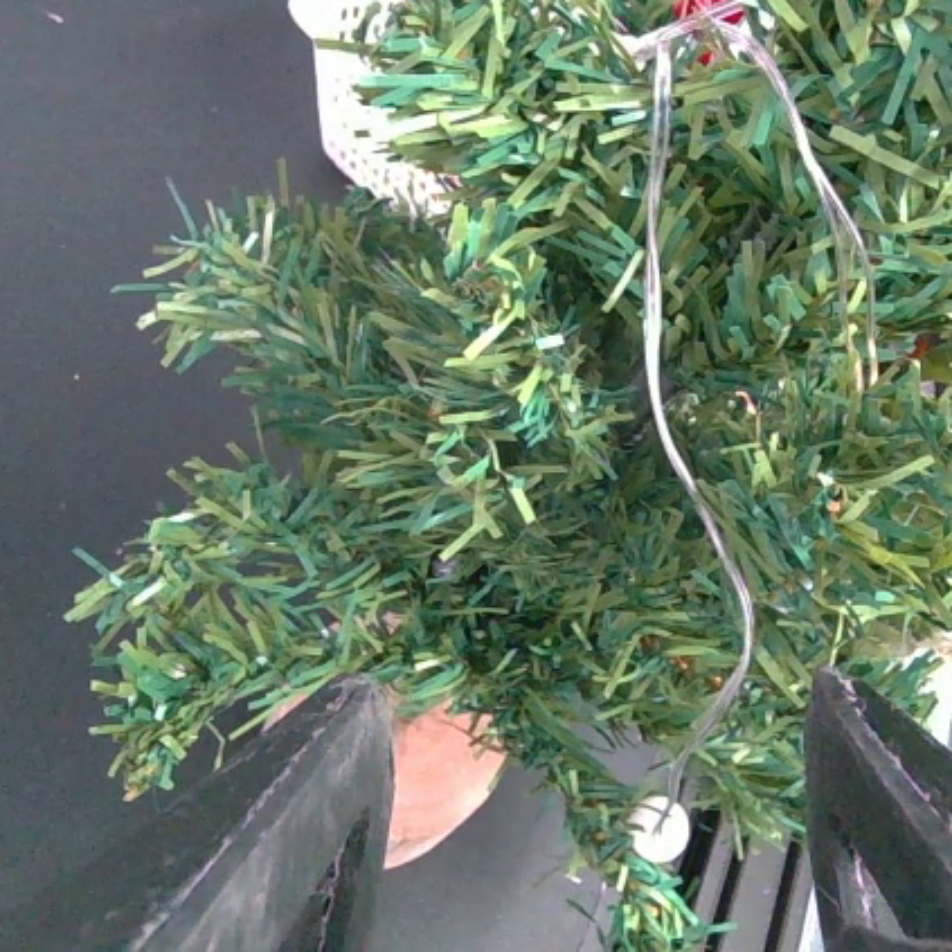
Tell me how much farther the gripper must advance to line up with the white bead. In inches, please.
~3.0 in
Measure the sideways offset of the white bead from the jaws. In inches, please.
right: 0.5 in
